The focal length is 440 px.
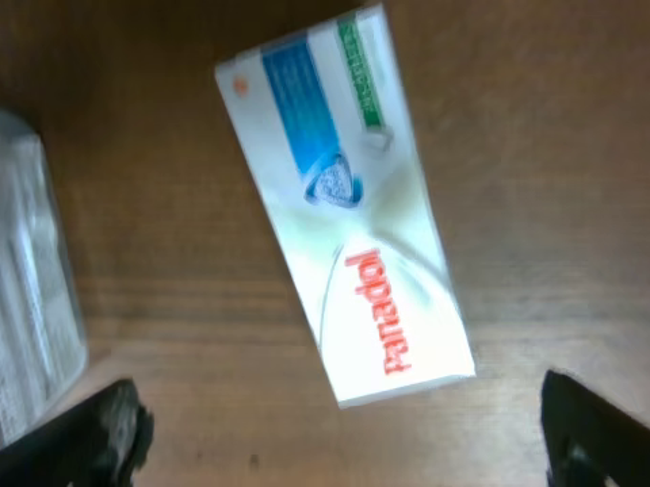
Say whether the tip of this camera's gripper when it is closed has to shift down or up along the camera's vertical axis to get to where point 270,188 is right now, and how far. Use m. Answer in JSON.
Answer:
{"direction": "up", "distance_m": 0.052}

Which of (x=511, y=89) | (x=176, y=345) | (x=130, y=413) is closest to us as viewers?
(x=130, y=413)

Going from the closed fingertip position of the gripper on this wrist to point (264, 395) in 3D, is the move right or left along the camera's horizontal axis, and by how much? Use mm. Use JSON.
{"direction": "left", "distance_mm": 26}

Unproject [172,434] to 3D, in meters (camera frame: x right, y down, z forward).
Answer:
(-0.069, 0.087, 0.197)

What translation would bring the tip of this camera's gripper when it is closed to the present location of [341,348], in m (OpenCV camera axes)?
(0.006, 0.002, 0.060)

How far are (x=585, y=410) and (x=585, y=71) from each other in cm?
12.3

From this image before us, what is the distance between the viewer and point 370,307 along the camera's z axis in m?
0.148

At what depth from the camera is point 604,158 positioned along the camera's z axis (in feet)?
0.517

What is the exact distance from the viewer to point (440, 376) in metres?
0.156

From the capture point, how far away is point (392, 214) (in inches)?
5.44

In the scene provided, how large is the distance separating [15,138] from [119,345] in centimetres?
9.0

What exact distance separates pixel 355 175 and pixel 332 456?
132 millimetres

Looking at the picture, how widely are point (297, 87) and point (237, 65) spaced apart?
19mm

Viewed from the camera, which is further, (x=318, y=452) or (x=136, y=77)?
(x=318, y=452)

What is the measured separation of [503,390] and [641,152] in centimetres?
10.6

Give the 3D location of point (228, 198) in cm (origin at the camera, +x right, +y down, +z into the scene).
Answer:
(-3.7, -1.7, 16.7)

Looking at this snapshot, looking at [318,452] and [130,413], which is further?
[318,452]

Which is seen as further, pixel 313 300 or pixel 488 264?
pixel 488 264

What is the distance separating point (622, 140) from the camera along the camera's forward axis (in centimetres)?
15.6

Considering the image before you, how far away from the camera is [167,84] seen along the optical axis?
0.156 m

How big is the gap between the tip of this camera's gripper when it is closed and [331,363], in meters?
0.063

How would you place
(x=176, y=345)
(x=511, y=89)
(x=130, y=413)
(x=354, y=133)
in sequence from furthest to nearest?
(x=176, y=345) → (x=511, y=89) → (x=354, y=133) → (x=130, y=413)

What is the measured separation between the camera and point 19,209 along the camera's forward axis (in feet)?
0.495

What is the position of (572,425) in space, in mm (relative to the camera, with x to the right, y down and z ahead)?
(46, 34, 82)

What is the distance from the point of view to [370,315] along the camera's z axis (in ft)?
0.490

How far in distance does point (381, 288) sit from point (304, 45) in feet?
0.259

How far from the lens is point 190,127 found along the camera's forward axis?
6.31 inches
